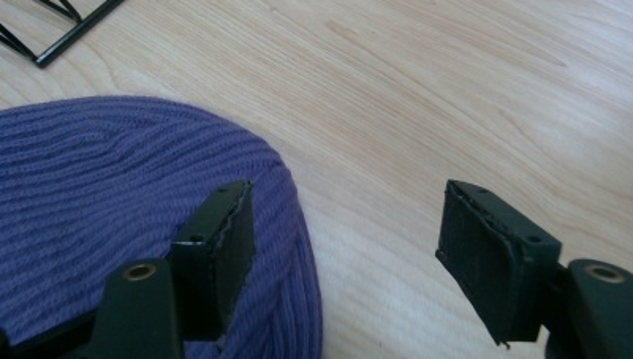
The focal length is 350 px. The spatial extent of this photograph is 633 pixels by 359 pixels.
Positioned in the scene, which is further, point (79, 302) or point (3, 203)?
point (3, 203)

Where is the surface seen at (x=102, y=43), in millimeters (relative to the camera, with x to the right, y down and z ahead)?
(-123, -78, 197)

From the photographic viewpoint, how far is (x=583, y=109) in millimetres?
204

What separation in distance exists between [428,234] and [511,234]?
0.334 feet

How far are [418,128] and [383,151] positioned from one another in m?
0.025

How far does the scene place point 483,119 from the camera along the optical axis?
196 millimetres

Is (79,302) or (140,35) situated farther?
(140,35)

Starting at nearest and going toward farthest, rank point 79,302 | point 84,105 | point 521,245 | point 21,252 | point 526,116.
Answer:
point 521,245, point 79,302, point 21,252, point 84,105, point 526,116

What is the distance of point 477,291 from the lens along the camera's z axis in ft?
0.267

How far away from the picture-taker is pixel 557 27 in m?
0.227

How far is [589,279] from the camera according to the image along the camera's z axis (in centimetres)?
6.1

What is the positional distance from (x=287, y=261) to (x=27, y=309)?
8.1 centimetres

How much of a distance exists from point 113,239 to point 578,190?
8.80 inches

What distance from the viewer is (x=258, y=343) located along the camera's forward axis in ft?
0.357

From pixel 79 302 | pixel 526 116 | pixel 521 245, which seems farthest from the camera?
pixel 526 116

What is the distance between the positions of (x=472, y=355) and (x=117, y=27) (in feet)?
0.838

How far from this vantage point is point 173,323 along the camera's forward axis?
5.4cm

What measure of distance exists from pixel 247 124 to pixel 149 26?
9.0 centimetres

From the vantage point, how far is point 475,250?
8.2cm

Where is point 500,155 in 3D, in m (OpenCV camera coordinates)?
(0.102, -0.013, 0.188)

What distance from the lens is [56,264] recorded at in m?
0.127

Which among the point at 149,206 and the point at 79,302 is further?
the point at 149,206

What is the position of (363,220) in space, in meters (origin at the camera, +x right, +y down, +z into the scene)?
(0.023, 0.020, 0.170)
